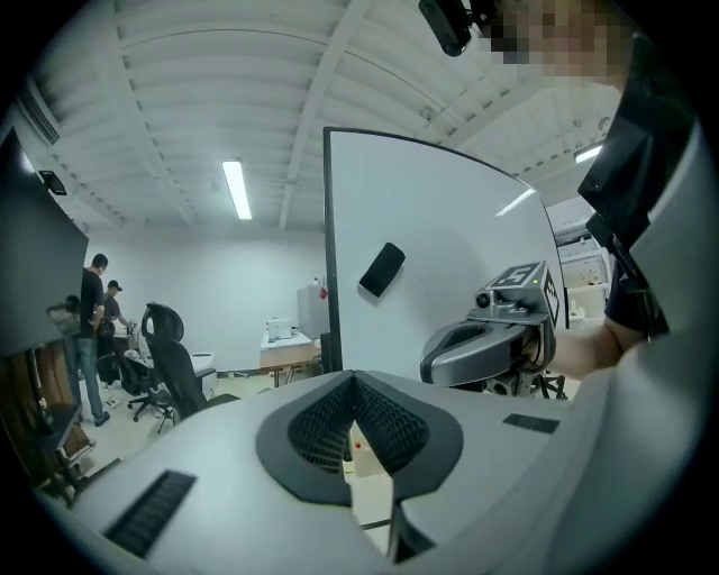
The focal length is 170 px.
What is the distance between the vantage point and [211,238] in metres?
2.478

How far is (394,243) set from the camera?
383 mm

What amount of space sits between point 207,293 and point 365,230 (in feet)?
10.653

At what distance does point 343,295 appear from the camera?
0.345 m

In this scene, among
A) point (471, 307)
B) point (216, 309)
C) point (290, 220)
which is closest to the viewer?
point (471, 307)

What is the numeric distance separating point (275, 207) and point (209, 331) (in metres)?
2.448

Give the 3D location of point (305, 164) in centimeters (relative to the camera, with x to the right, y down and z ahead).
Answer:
(-64.3, -149.4, 184.8)

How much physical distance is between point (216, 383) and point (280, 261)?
7.907 feet

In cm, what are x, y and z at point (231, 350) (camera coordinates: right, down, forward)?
(-212.9, 118.6, 241.9)

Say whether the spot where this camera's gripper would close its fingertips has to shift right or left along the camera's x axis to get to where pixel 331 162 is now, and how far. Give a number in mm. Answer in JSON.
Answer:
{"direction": "left", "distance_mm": 70}

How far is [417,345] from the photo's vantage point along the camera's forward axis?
14.22 inches

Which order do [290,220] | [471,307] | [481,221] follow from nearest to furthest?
[471,307] → [481,221] → [290,220]

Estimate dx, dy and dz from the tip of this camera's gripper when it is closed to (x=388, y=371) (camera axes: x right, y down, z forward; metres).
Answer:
(0.062, 0.141, 0.231)

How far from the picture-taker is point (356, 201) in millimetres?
380

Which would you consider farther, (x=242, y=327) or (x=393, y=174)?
(x=242, y=327)

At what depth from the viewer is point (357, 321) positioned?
344mm

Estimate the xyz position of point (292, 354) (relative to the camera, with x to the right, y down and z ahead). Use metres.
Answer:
(-0.610, 0.698, 1.509)

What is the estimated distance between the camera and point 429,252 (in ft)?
1.309

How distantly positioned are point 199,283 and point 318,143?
2854mm

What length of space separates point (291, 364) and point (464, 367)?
4.677 feet

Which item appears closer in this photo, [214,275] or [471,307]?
[471,307]

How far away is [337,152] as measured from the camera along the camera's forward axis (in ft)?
1.294

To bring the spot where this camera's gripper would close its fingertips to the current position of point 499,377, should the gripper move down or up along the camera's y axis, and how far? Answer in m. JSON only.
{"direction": "down", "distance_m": 0.050}

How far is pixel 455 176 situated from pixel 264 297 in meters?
3.137

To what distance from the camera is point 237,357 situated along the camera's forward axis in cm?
244.4

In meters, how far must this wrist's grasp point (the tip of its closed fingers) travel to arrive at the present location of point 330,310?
0.235

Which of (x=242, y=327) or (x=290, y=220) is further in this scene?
(x=290, y=220)
